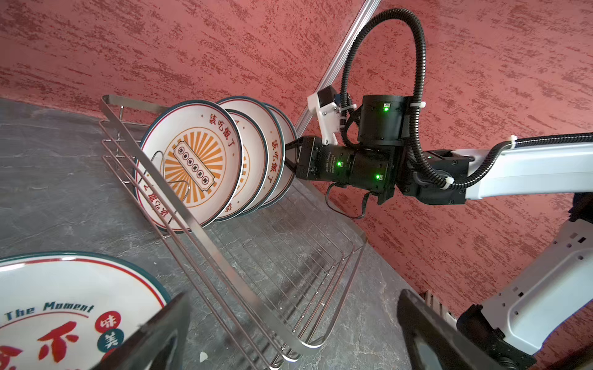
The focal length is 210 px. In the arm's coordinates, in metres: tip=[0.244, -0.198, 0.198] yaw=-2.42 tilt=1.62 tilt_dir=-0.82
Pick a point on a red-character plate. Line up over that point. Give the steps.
Red-character plate: at (48, 288)
Going straight down, the gripper lands: below the image
Offset right in the image ≈ -0.152 m
Offset up in the image ≈ 0.076 m
Image right, in the arm's axes = (cos(yaw), sin(yaw)) = (cos(-2.42), sin(-2.42)) = (-0.751, -0.661)
Image up, in the arm's axes = (-sin(yaw), cos(yaw)) = (0.661, -0.751)
Move = offset right × image right + offset up × image up = -0.152 × (-0.751, -0.661) + 0.076 × (0.661, -0.751) = (0.164, 0.043) m
Target = tip + move = (0.244, -0.198) + (0.164, 0.043) = (0.408, -0.155) m
Length of the move = √(0.164² + 0.043²) = 0.170 m
Lined up before the move (within 0.02 m)? 0.170 ≥ 0.02, so no
